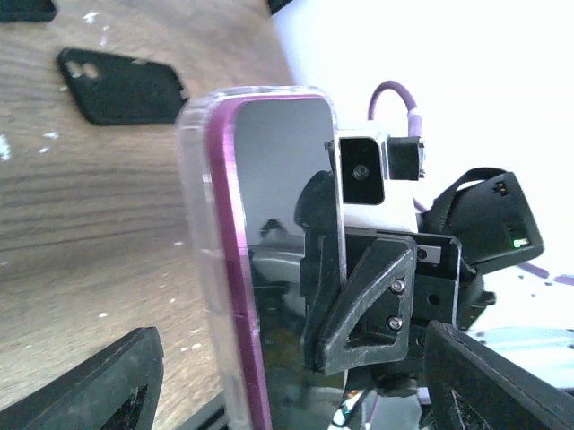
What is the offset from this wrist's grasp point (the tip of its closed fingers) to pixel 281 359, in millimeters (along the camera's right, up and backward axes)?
(-4, -12, -22)

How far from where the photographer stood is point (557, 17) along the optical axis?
0.62 metres

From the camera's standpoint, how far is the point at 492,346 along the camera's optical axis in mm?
412

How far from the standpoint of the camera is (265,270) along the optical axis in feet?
0.34

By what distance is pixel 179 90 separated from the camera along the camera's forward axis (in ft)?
1.45

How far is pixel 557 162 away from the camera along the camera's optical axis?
63.5 centimetres

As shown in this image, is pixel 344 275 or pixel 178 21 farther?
pixel 178 21

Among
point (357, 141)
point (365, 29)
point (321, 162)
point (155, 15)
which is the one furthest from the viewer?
point (365, 29)

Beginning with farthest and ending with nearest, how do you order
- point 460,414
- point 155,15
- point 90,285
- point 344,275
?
point 155,15
point 90,285
point 344,275
point 460,414

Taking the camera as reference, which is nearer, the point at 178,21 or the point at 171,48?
the point at 171,48

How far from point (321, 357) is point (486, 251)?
0.532ft

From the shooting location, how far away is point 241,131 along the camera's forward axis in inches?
3.54

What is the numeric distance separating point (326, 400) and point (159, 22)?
497 mm

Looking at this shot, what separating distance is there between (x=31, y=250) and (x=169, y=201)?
14.3 cm

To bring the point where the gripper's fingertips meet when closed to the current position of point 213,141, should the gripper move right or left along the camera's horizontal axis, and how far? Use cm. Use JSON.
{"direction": "left", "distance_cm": 2.0}

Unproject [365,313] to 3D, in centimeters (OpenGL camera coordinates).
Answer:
(4.0, -5.2, -18.9)

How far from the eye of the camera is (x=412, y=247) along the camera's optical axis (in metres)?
0.18

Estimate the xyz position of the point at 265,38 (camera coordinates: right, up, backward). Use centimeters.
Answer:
(-5.4, 38.0, -74.0)

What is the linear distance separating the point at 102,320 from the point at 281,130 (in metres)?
0.25

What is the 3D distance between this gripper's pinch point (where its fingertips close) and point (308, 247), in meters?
0.04

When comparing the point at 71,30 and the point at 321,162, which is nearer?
the point at 321,162

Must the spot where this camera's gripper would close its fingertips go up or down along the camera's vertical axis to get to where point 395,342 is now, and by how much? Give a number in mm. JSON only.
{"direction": "down", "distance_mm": 30}

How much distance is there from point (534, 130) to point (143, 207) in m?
0.69

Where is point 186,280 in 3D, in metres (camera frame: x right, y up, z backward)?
(-0.107, -0.065, -0.362)

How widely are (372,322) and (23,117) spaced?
12.01 inches

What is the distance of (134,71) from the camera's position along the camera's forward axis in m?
0.39

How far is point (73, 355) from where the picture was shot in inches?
9.97
